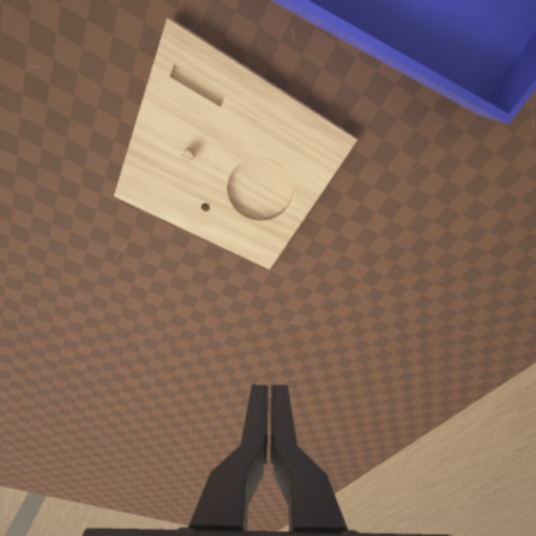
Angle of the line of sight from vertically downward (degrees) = 34
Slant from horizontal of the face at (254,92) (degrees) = 0
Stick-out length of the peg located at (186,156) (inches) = 0.4
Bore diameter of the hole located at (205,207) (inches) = 0.3
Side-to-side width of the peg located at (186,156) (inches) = 0.3
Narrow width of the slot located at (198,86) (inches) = 0.3
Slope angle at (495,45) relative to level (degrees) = 0
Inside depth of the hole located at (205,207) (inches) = 0.3
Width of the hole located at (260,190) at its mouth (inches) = 1.8
